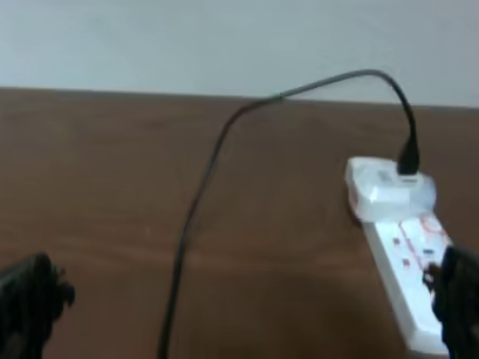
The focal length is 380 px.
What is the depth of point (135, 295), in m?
0.286
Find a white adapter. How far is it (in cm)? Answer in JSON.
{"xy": [391, 198], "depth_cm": 31.8}
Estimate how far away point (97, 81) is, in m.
0.600
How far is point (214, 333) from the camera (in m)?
0.260
